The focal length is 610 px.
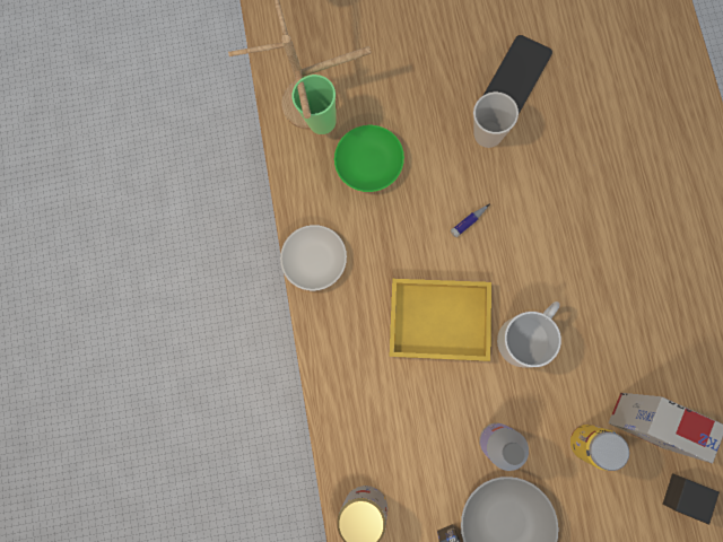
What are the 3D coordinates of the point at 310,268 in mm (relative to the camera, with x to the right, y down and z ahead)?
(-92, -5, 1091)

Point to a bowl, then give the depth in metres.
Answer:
[313, 258], 1.094 metres

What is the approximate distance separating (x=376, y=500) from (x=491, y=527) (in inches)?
8.30

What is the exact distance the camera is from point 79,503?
5.758 ft

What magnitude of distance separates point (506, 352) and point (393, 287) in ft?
0.71

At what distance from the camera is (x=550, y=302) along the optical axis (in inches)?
41.51

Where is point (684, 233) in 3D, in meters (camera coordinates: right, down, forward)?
(0.563, -0.066, 1.057)

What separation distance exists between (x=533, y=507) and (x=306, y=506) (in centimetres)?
88.2

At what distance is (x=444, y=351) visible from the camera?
1.05 metres

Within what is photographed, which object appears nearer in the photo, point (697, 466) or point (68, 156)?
point (697, 466)

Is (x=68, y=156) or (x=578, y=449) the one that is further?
(x=68, y=156)

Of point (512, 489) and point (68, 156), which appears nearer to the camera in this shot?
point (512, 489)

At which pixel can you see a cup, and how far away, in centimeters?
(494, 119), 110.0 centimeters

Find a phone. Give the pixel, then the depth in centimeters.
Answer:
[520, 70], 111.8 centimeters

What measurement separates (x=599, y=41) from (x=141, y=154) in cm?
138.2

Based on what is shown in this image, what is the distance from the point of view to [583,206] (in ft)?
3.54

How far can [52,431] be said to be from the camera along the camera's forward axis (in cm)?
179.4

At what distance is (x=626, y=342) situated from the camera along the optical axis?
1034 mm

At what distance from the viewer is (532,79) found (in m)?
1.11

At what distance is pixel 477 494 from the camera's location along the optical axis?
98.4cm

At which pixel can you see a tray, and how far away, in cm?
[441,320], 106.0 cm
